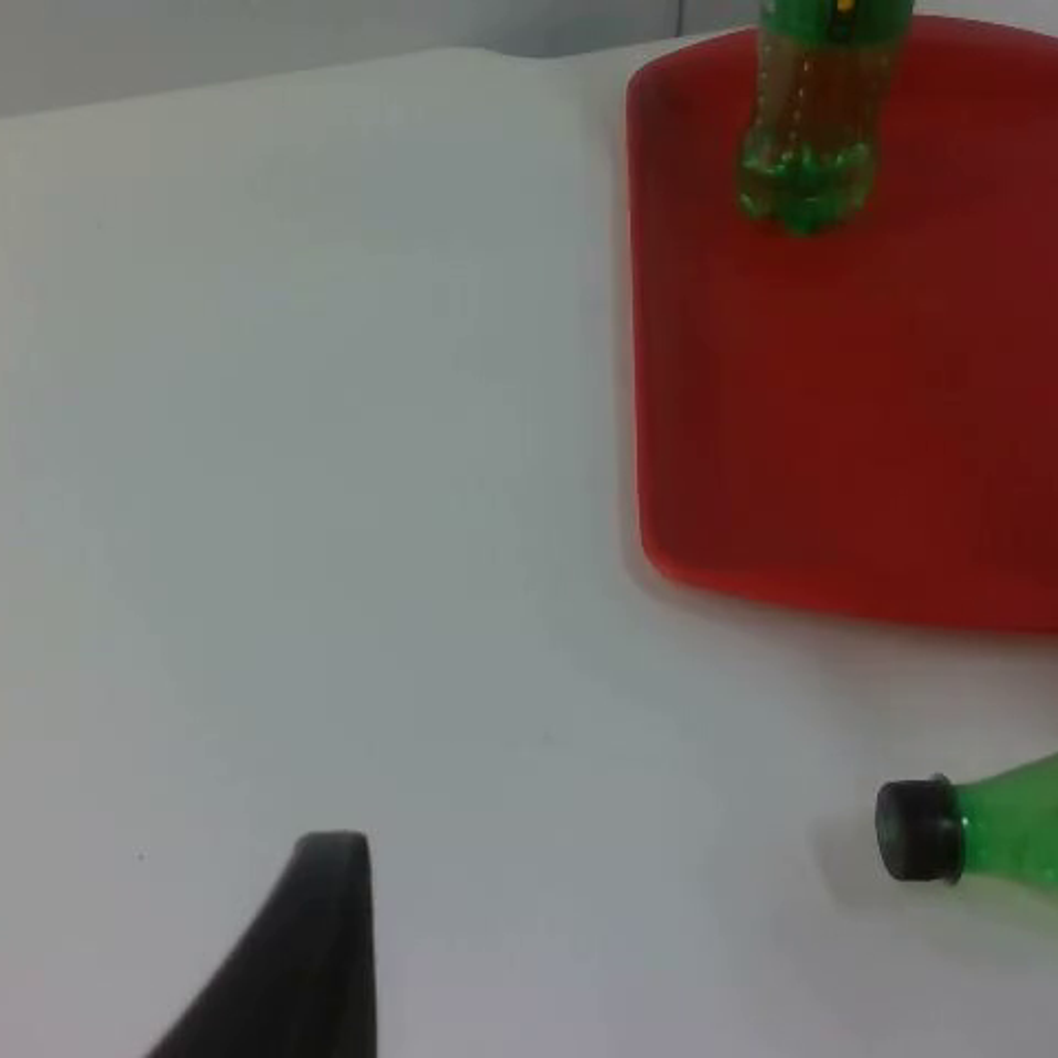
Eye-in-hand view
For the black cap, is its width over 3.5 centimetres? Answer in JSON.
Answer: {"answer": false}
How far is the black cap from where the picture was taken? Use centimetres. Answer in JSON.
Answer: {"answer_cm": 39.5}
